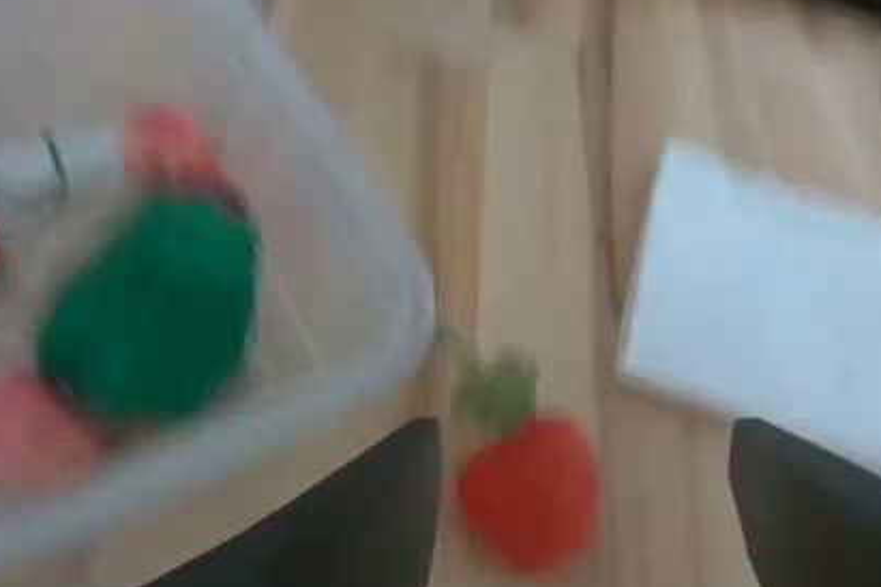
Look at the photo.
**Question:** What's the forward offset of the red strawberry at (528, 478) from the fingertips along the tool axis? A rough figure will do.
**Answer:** around 71 millimetres

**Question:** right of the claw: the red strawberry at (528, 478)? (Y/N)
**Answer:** N

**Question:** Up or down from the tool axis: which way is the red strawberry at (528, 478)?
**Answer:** down

